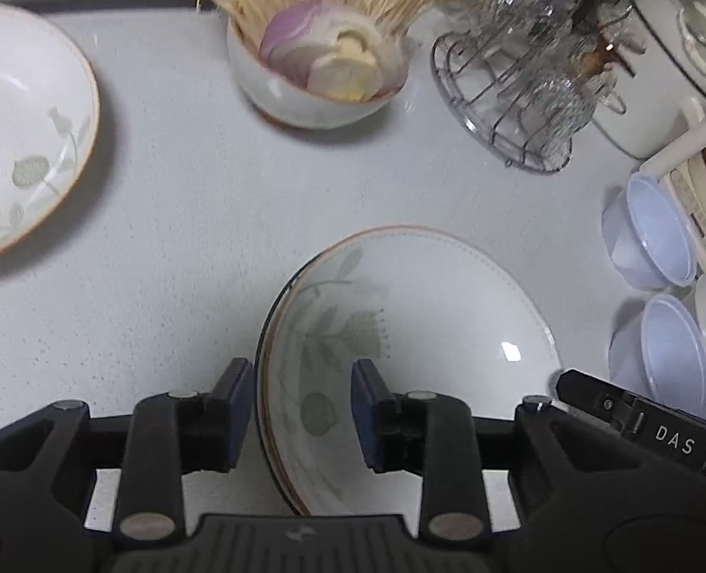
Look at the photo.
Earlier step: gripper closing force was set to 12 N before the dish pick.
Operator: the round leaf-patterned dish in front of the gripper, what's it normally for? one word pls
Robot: Serving
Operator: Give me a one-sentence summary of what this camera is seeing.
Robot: Black gripper jaws are over a leaf-patterned dish on a pale tabletop, with a bowl holding a cut onion, a wire rack of glassware and pale blue plastic cups around it.
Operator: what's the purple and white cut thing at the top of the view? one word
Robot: Onion
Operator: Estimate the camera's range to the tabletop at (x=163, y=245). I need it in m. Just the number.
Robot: 0.266
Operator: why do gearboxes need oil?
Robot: Oil reduces friction and wear between the gear teeth and helps carry away heat.
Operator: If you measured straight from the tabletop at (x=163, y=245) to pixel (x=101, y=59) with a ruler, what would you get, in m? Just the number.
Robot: 0.140
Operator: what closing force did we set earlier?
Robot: 12 N
